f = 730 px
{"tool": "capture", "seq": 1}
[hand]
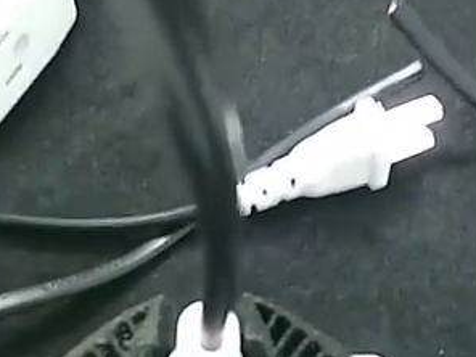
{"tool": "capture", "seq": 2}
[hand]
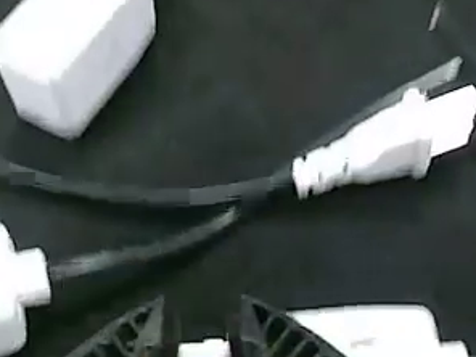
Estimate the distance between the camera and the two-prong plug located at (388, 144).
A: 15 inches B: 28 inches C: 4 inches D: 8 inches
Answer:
D
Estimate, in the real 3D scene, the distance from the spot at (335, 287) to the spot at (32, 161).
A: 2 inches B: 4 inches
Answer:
B
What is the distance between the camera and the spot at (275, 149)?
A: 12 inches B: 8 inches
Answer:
B
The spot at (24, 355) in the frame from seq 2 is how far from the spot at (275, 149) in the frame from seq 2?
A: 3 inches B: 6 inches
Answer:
A
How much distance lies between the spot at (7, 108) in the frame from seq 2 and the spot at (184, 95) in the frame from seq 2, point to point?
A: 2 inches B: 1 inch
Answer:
A
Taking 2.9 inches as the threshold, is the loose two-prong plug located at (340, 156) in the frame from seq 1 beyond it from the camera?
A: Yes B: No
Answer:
A
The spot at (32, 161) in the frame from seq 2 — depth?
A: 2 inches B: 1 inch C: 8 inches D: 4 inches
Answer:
C
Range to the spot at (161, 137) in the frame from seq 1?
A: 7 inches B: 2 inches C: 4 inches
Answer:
A
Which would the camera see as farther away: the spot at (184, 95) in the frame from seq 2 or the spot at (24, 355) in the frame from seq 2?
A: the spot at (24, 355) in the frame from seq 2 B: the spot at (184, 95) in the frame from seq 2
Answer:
B
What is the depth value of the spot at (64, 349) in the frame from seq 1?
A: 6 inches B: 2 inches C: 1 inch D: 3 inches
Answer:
A
